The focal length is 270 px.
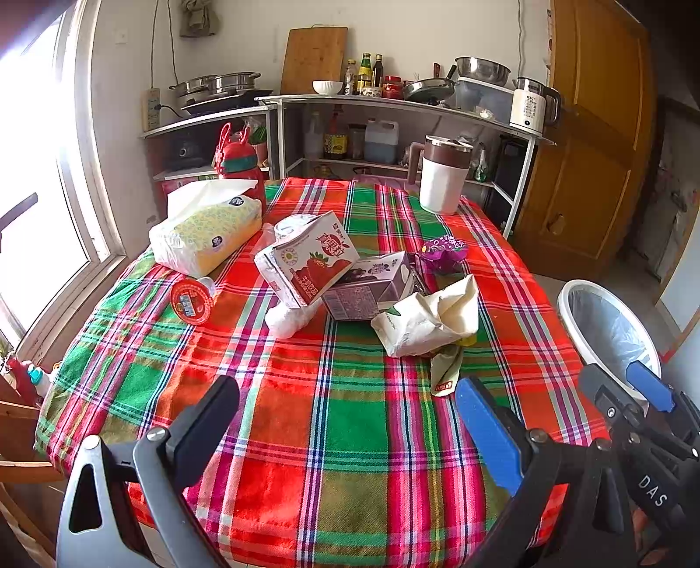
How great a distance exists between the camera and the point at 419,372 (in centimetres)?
20.8

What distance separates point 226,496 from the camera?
0.125 m

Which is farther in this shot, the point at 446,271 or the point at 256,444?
the point at 446,271

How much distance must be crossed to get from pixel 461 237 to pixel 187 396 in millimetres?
408

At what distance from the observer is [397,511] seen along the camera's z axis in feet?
0.411

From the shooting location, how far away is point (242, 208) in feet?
1.042

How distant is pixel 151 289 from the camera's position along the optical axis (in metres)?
0.262

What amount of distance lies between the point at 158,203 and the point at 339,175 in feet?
3.235

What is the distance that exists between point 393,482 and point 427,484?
0.90 inches

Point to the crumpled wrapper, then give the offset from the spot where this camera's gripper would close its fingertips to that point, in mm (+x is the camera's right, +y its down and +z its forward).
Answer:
[426, 318], offset (47, -24, 22)

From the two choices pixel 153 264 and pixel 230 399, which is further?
pixel 153 264

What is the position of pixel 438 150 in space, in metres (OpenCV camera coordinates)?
(0.153, -0.247, 0.378)

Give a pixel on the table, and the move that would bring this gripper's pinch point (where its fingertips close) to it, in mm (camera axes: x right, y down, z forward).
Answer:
(350, 437), offset (3, 57, 35)

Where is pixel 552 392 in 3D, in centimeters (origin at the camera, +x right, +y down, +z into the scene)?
(19.4, 8.6, 18.7)

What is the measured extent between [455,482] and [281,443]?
4.70 inches

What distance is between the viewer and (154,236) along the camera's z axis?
26.7 centimetres

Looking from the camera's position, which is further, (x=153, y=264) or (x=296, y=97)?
(x=296, y=97)

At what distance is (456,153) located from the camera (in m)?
0.370

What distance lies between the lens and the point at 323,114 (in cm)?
105.2
